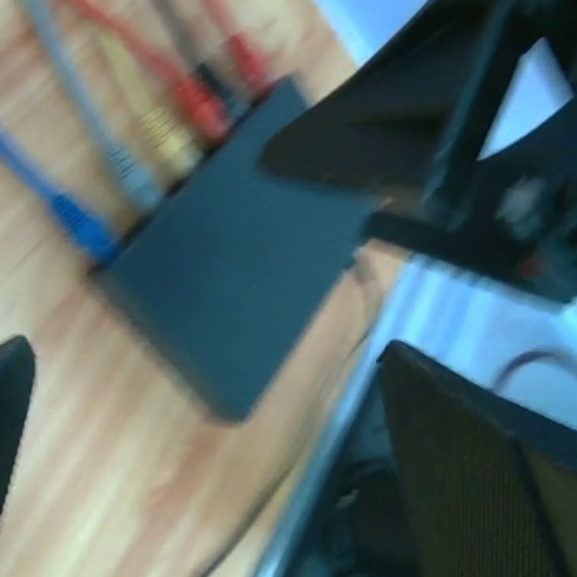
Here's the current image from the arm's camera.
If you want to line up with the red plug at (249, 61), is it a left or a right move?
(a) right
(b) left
(a) right
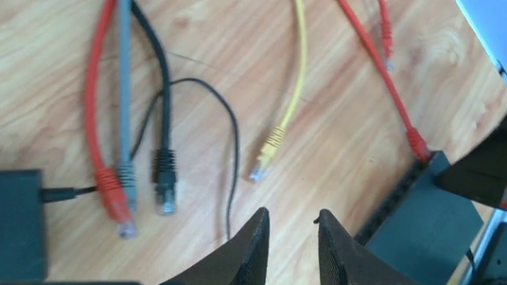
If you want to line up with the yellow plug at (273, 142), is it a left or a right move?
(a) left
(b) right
(a) left
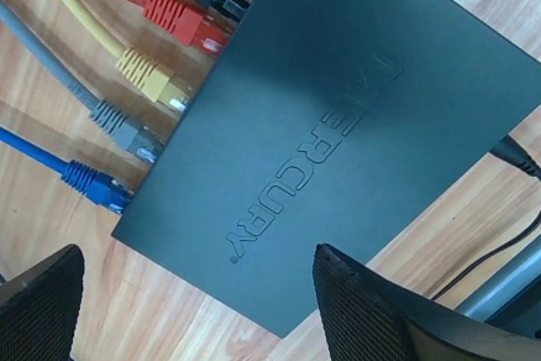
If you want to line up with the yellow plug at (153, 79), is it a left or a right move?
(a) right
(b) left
(b) left
